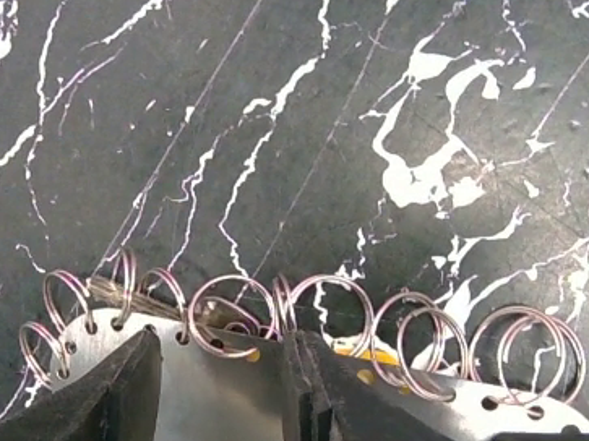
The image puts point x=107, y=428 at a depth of 9.1 centimeters.
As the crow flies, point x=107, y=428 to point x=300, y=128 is 10.5 centimeters.
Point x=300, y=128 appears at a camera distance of 17.6 centimeters.
